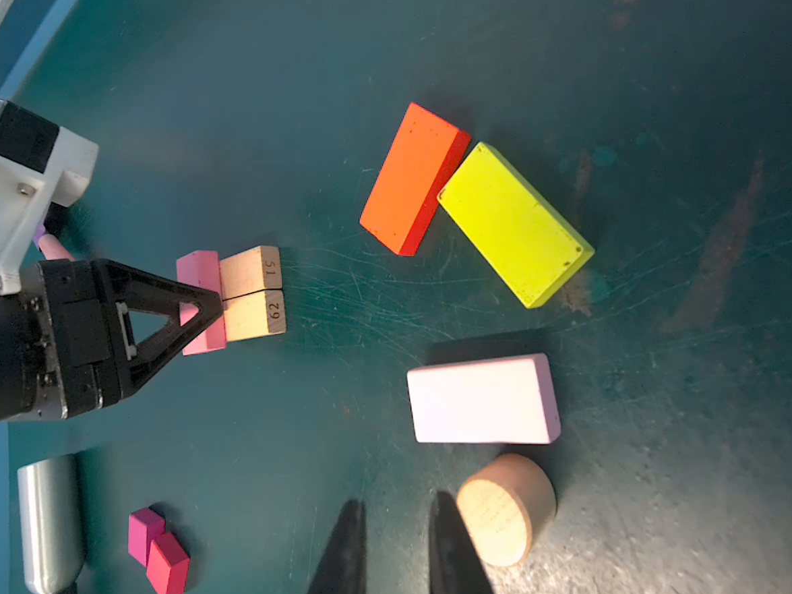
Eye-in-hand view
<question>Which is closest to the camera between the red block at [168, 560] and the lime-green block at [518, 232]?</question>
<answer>lime-green block</answer>
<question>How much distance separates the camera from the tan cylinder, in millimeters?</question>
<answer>161</answer>
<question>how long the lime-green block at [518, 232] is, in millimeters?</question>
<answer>61</answer>
